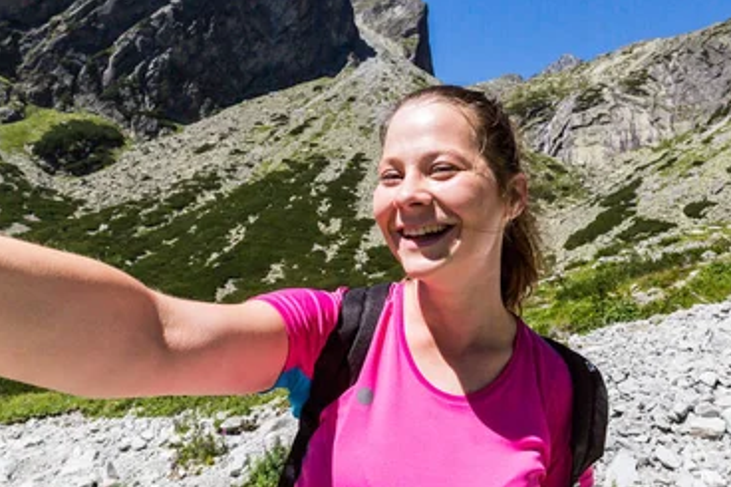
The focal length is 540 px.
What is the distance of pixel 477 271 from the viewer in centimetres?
216

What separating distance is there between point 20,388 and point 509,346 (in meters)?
23.8

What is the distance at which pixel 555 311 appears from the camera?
43.1 ft

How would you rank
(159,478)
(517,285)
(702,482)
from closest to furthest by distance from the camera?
(517,285) < (702,482) < (159,478)

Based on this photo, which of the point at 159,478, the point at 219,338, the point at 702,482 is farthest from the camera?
the point at 159,478

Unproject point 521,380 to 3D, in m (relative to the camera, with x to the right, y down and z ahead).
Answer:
(0.65, 0.56, 2.18)

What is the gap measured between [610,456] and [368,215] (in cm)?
5001

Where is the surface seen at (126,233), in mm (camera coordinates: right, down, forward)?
(-23576, -1174, 59405)

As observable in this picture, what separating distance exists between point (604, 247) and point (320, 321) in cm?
3483

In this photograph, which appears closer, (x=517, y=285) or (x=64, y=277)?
(x=64, y=277)

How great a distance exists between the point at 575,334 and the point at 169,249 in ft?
150

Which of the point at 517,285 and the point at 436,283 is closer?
the point at 436,283

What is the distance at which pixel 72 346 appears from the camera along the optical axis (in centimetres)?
146

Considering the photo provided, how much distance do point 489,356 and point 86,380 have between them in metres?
1.43

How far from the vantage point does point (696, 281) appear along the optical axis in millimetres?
11699

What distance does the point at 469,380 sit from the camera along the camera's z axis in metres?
2.15

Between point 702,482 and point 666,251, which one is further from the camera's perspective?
point 666,251

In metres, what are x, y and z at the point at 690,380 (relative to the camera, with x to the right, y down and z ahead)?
(4.27, 1.80, 6.66)

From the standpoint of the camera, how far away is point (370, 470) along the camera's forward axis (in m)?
1.89

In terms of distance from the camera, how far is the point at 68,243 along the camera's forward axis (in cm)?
5469

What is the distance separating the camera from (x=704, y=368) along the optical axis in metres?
6.91

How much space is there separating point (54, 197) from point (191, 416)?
77.1 m

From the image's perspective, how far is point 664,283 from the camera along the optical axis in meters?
12.6
